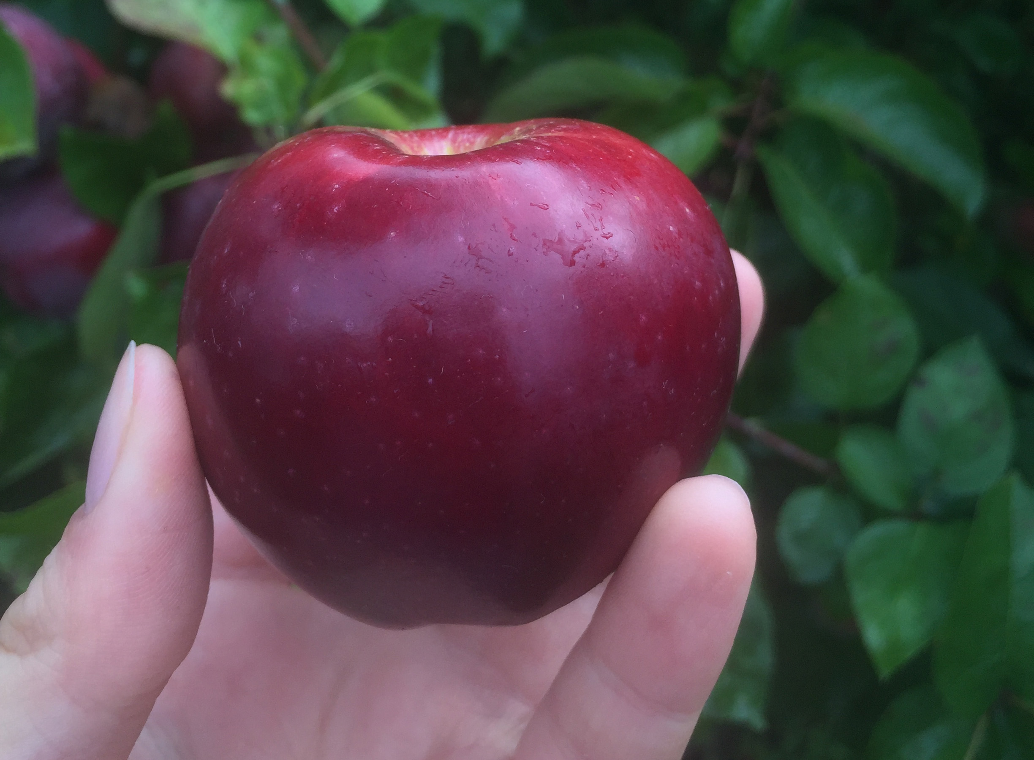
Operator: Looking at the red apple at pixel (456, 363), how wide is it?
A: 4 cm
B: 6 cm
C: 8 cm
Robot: C
